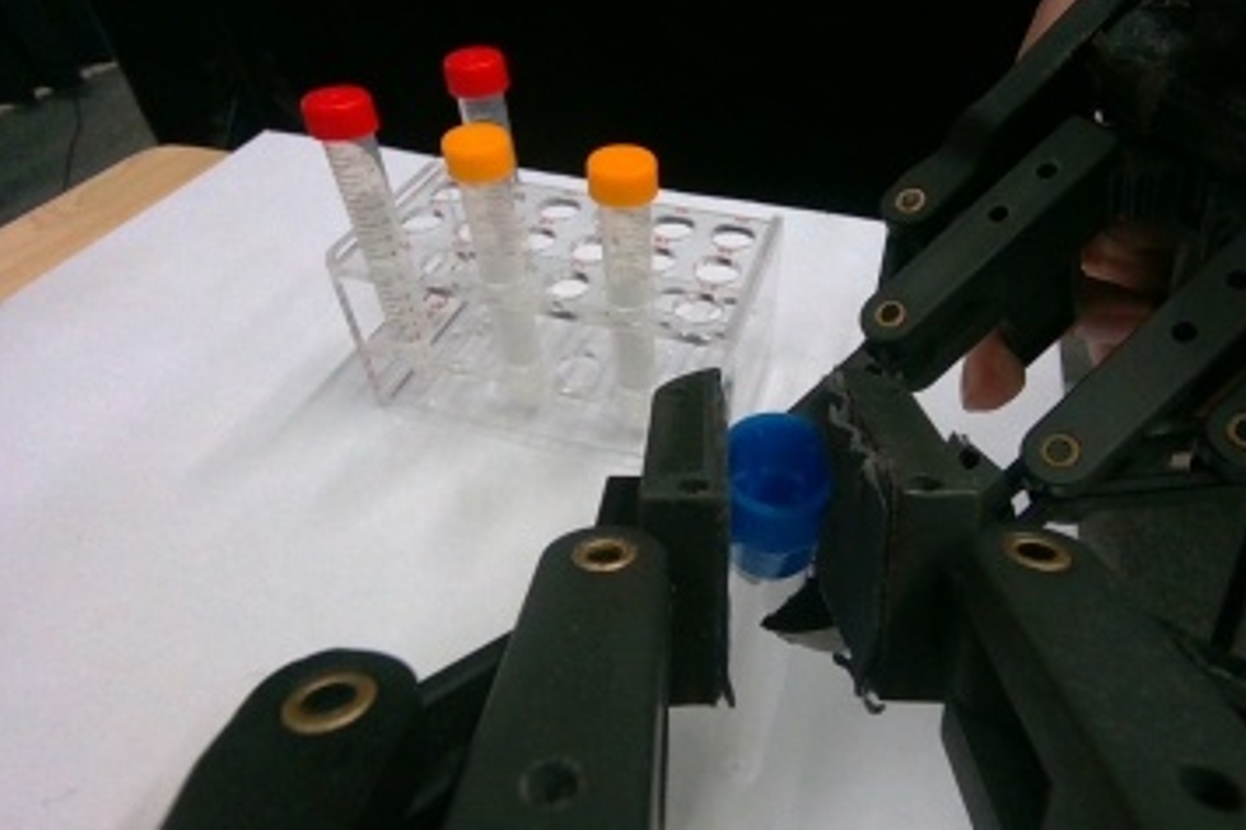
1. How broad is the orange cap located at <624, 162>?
~2.0 centimeters.
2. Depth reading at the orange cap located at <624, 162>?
~22.7 centimeters.
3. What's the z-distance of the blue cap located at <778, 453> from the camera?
~9.5 centimeters.
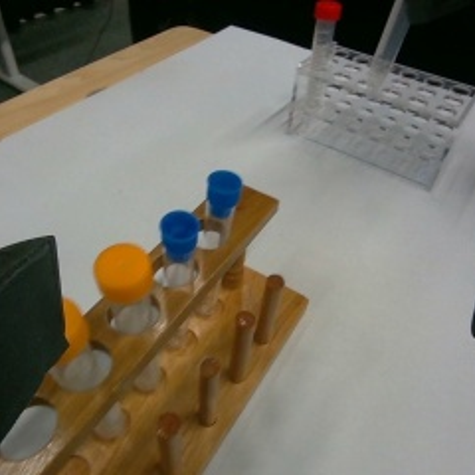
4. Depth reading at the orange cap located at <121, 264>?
~15.6 centimeters.
